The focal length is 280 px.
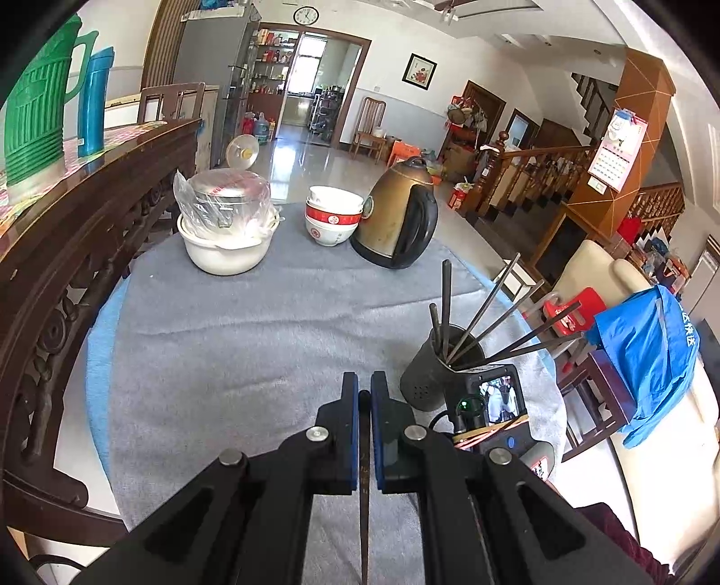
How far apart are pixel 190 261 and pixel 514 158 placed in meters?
3.42

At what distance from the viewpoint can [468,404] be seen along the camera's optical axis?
0.20m

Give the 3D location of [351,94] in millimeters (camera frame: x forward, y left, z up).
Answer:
(3445, 121, 3434)

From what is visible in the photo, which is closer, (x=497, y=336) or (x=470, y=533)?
(x=470, y=533)

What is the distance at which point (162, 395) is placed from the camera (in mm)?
263

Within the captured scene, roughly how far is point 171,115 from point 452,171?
14.873 feet

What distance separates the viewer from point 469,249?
243.5 cm

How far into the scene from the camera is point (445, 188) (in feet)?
13.12

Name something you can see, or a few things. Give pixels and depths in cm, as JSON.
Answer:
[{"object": "grey cloth", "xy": [252, 323], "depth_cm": 38.7}, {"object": "dark cup", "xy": [431, 373], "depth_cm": 31.6}]

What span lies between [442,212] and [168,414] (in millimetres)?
3297

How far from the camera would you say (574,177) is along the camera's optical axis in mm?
2722

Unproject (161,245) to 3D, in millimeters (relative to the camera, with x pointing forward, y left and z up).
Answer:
(439, 396, 128)

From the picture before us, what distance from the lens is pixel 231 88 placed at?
183.7 centimetres

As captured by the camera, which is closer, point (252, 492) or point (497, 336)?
point (252, 492)

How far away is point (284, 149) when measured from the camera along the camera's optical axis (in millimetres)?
3337

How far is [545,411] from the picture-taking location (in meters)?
0.41

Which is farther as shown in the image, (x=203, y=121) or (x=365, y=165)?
(x=365, y=165)

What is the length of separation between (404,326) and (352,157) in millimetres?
4119
